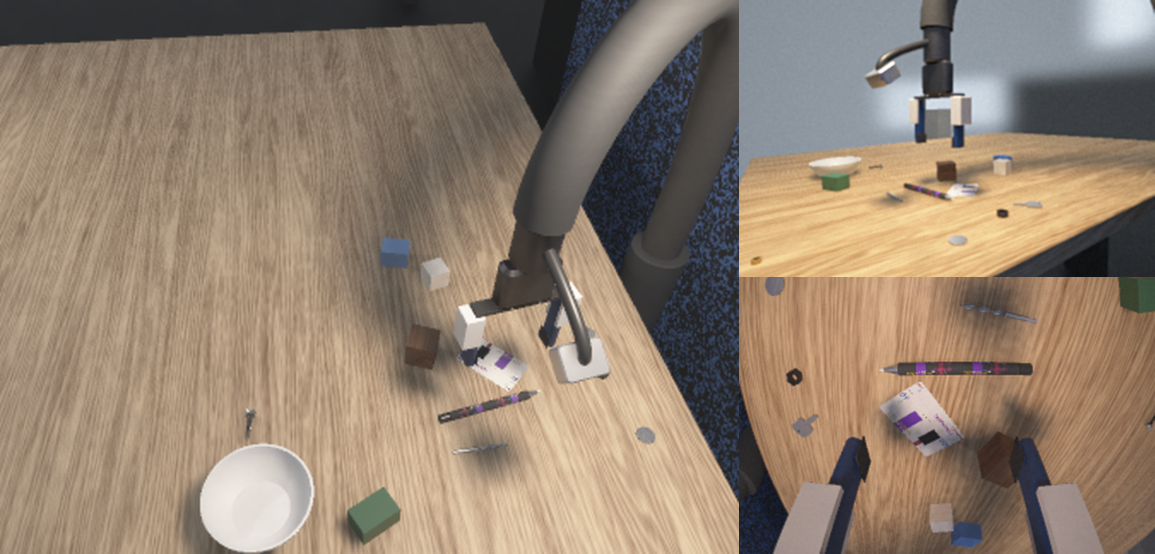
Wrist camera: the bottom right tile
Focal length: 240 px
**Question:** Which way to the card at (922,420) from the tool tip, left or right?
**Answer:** Left.

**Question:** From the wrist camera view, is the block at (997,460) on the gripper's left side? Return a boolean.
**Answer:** False

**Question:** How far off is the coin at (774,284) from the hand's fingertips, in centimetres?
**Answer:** 21.3 centimetres.

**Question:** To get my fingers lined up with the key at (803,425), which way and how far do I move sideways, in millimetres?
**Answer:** 162 millimetres left.

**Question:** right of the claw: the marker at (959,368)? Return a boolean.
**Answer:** True

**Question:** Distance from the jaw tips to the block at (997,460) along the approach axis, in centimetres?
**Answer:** 5.9 centimetres.

